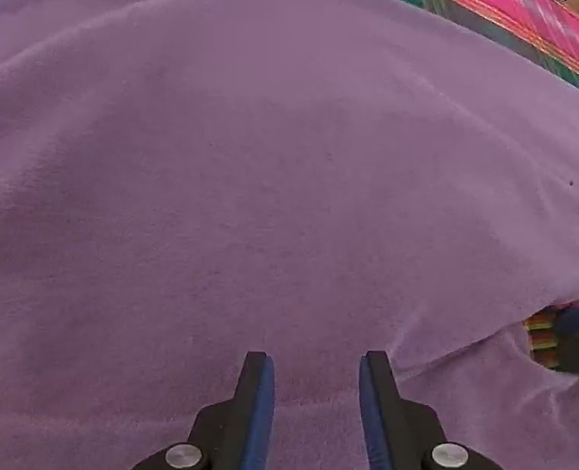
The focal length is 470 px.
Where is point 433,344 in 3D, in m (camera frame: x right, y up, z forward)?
(0.051, -0.039, 0.159)

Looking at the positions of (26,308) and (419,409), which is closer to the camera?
(419,409)

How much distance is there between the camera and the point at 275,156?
165mm

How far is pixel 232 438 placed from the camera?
8.1 centimetres

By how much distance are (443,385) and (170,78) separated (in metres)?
0.15

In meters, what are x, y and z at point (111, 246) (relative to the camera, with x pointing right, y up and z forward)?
(-0.051, -0.003, 0.127)

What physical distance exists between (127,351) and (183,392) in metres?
0.02

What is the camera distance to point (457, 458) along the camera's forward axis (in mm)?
71

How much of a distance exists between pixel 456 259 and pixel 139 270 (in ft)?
0.40

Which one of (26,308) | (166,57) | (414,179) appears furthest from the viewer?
(414,179)

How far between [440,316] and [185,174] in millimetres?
103

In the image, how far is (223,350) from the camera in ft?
0.43

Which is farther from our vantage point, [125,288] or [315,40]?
[315,40]

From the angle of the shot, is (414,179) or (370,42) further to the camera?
(370,42)

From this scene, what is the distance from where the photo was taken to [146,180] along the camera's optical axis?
14.0 cm

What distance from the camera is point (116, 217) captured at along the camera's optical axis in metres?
0.13

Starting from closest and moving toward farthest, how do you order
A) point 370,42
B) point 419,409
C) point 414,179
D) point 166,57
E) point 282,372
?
point 419,409
point 282,372
point 166,57
point 414,179
point 370,42

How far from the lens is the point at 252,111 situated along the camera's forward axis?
16.9 centimetres

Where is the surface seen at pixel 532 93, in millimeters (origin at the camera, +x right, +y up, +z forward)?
(178, 106, 302)

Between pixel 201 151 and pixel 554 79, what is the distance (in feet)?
1.07

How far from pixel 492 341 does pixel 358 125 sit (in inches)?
4.10

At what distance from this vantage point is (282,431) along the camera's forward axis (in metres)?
0.13

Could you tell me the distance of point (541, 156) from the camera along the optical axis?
0.26 meters
